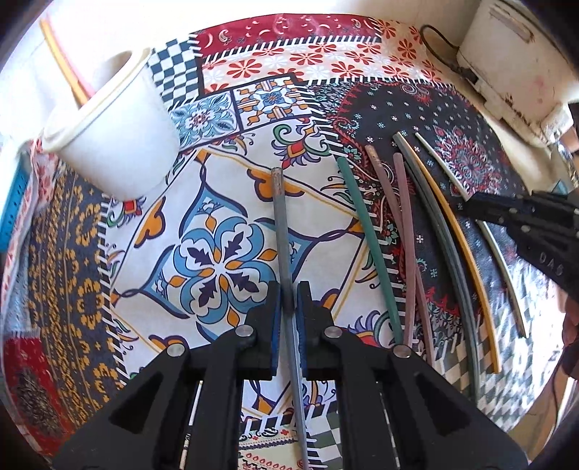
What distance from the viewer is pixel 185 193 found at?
0.147 metres

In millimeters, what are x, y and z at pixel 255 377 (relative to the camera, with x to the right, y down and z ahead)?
(-12, 51, 66)

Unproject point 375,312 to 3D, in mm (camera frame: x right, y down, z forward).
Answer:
(52, 49, 124)

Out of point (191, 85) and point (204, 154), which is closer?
point (204, 154)

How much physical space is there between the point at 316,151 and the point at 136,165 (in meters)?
0.131

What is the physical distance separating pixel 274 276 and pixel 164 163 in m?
0.117

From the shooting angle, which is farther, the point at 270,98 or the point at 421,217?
the point at 270,98

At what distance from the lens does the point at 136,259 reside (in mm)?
131

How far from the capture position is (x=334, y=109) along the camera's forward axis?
0.175 m

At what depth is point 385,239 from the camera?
0.453ft

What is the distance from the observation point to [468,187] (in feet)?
0.500

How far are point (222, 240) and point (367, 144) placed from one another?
5.22 inches

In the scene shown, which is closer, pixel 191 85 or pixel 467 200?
pixel 467 200

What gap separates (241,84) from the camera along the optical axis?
187mm

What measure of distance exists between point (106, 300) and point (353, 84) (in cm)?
30.0

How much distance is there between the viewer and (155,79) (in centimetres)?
19.4

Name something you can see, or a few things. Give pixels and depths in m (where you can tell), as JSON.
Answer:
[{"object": "blue basket", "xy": [12, 202]}, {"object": "grey chopstick", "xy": [281, 217], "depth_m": 0.138}, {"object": "white cup", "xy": [112, 123]}]

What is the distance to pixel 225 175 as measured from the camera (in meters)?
0.151
